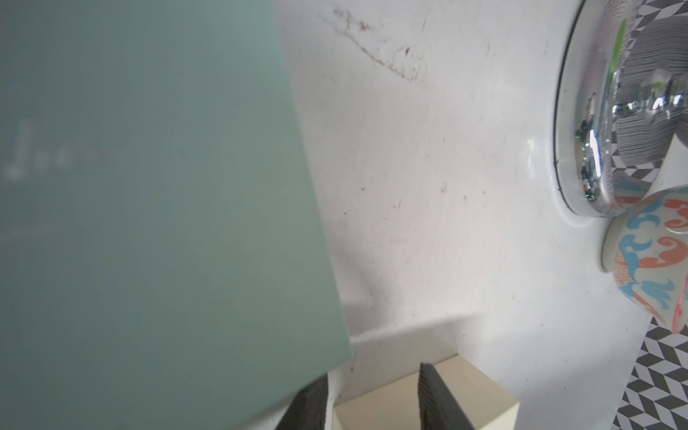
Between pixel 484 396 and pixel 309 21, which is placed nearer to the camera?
pixel 309 21

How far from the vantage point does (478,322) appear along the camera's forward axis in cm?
14.3

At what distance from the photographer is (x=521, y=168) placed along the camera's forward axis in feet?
0.453

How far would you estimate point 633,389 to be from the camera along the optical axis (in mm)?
418

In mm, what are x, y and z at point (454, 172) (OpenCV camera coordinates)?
(50, -18, 113)

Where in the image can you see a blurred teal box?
(138, 224)

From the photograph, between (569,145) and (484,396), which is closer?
(484,396)

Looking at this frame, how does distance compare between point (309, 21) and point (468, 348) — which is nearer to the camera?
point (309, 21)

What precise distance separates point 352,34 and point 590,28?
153mm

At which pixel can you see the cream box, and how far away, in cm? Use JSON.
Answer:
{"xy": [387, 404], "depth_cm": 10.6}

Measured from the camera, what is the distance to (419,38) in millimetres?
93

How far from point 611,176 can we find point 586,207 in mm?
21

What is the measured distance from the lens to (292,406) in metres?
0.068

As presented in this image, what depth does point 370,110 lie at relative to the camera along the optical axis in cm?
8.8

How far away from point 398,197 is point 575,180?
13.0 cm

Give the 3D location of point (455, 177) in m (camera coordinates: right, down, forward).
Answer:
(0.051, -0.016, 0.113)

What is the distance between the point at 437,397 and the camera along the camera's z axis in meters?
0.070

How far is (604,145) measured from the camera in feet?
0.462

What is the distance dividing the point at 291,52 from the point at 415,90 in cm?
4.8
